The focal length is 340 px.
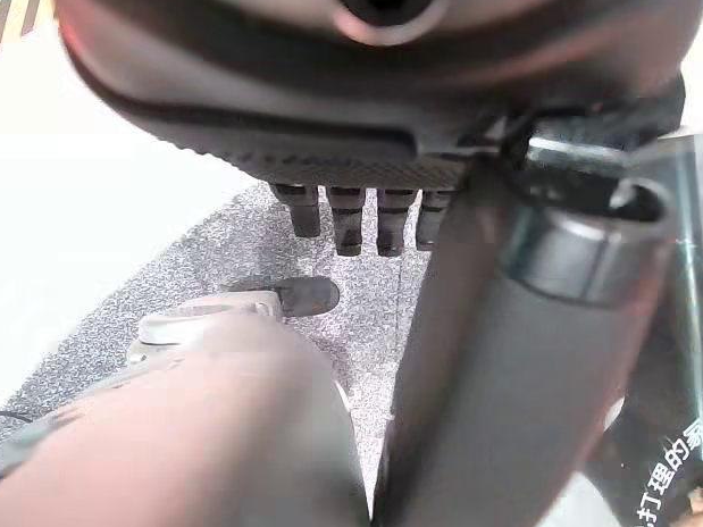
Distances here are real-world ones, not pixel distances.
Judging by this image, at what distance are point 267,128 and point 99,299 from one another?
25.52 inches

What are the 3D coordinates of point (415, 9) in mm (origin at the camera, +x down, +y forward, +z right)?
(-35, 48, 9)

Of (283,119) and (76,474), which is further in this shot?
(76,474)

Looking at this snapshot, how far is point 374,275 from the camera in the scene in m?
0.64

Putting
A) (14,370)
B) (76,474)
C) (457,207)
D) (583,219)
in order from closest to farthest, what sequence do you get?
(583,219)
(457,207)
(76,474)
(14,370)

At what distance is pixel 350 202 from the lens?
147mm

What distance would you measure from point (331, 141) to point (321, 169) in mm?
13

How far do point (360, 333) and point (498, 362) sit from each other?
1.896 ft

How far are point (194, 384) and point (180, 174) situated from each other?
567 mm

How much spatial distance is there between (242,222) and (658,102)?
61.5cm

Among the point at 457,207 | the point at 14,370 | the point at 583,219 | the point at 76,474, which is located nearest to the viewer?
the point at 583,219

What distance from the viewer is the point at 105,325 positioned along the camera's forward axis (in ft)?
1.88

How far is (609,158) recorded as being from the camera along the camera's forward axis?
6.0 cm

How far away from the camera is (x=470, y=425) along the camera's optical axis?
0.223ft

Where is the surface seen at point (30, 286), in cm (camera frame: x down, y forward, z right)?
(3.7, 55.5, -50.4)

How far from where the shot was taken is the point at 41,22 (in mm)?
592

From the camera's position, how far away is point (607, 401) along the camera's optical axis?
0.191 ft

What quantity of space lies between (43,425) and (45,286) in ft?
1.64

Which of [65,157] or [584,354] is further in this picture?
[65,157]

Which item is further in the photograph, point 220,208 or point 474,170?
point 220,208

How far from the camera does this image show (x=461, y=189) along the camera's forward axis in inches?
2.72

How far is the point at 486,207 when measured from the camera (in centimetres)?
6.1

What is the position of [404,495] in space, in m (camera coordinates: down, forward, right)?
(0.062, 0.089, 0.014)
